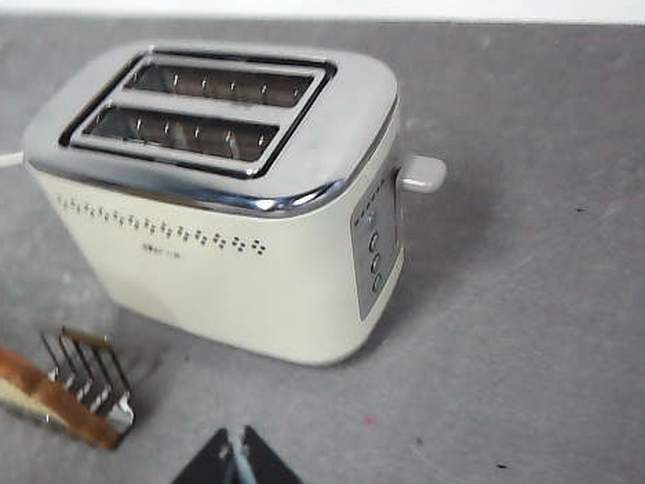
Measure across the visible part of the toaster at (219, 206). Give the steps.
Physical size ≈ 21.8 cm
Endpoints: (185, 330), (264, 46)
Apparent size = √((264 − 185)² + (330 − 46)²) = 295 px
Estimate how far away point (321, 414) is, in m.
0.458
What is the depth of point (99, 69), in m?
0.465
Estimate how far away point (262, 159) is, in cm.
36.1
